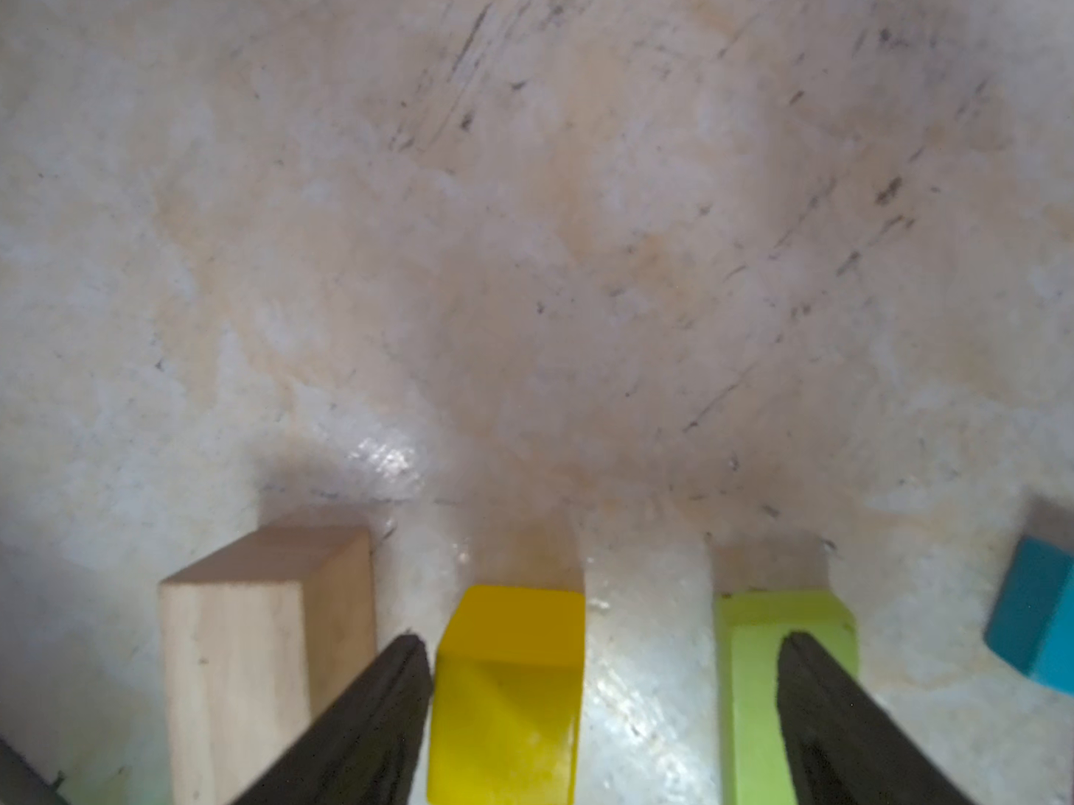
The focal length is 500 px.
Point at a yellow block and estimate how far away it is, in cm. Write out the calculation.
Location: (506, 714)
Endpoints: (433, 694), (580, 706)
Size in the image = √((580 - 433)² + (706 - 694)²) = 147 px
Real size ≈ 2.8 cm
Distance from the camera = focal length · real size / size in the image = 500 · 2.8 / 147 = 9.5 cm
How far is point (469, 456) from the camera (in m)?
0.124
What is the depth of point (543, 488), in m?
0.124
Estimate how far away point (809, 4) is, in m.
0.118
